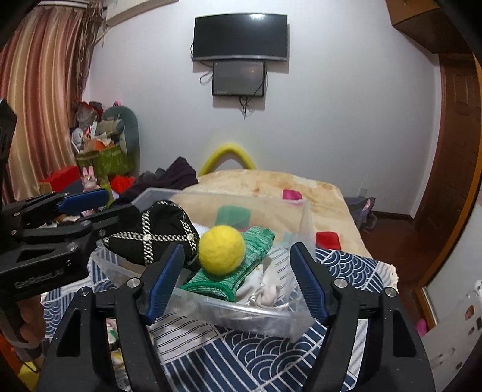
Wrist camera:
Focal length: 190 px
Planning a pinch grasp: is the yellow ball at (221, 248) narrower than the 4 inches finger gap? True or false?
True.
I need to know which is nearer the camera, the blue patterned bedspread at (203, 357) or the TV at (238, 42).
blue patterned bedspread
